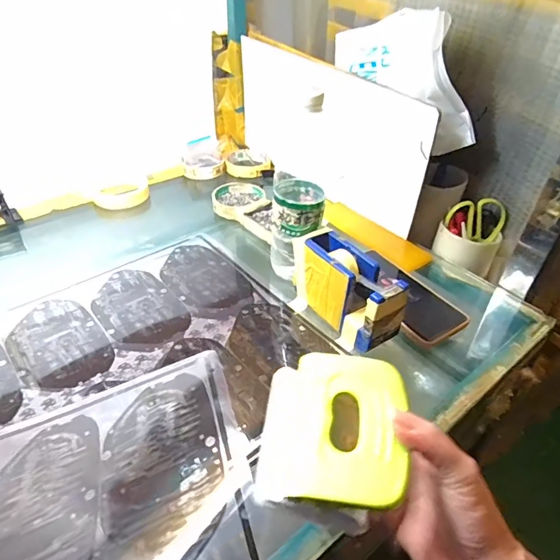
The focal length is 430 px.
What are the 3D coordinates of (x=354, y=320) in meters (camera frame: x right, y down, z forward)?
(0.079, 0.042, 0.450)

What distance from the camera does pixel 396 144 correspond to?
1.925 ft

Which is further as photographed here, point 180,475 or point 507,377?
point 507,377

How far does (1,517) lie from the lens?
29.8 cm

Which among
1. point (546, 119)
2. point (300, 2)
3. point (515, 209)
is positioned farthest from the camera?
point (300, 2)

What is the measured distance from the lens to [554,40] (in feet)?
1.620

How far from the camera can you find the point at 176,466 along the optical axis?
0.971 ft

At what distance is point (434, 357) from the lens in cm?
67.3

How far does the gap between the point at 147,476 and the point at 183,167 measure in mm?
603

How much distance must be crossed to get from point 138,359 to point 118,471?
0.152 metres

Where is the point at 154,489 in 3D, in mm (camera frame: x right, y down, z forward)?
(-84, 141, 286)

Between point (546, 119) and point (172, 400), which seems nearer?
point (172, 400)

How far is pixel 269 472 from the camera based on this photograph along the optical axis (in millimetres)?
274

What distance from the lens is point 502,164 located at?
23.43 inches

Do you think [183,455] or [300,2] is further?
[300,2]

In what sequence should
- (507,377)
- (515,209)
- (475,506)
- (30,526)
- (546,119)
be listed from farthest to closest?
1. (515,209)
2. (546,119)
3. (507,377)
4. (30,526)
5. (475,506)

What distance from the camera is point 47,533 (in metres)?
0.279

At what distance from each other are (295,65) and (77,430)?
2.017ft

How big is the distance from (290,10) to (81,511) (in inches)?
37.58

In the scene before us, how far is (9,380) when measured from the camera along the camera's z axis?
1.358 feet

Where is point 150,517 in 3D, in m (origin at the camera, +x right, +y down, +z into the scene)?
(-0.083, 0.152, 0.273)

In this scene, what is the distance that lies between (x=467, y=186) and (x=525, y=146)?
10.8 centimetres

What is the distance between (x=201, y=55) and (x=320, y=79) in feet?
0.848
